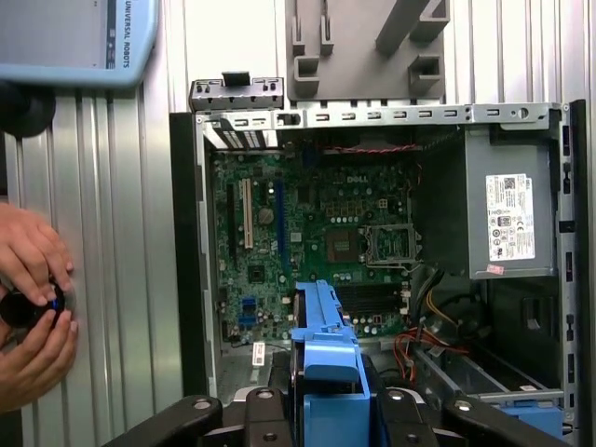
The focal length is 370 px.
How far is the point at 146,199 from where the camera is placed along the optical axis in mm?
476

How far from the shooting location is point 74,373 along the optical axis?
480mm

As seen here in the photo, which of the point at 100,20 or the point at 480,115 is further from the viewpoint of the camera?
the point at 100,20

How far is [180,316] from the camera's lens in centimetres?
31.1

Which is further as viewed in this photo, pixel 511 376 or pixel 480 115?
pixel 511 376

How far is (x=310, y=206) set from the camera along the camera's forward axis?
18.40 inches

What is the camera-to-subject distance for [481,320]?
0.479 metres

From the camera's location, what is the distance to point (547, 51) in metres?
0.485

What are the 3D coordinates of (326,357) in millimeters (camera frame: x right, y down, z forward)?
(9, 43, 122)

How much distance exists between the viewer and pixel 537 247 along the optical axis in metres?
0.332

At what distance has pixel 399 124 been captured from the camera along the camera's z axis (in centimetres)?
31.0

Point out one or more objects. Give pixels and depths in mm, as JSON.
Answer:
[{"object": "motherboard", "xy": [308, 242], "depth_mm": 468}]

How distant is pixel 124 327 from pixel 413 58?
1.695ft

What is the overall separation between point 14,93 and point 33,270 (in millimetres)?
213

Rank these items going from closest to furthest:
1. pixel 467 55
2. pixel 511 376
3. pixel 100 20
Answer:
pixel 511 376 < pixel 100 20 < pixel 467 55

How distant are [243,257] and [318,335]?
1.105 feet

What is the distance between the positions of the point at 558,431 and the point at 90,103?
62.3cm

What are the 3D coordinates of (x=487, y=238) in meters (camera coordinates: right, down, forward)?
(0.171, 0.010, 0.331)
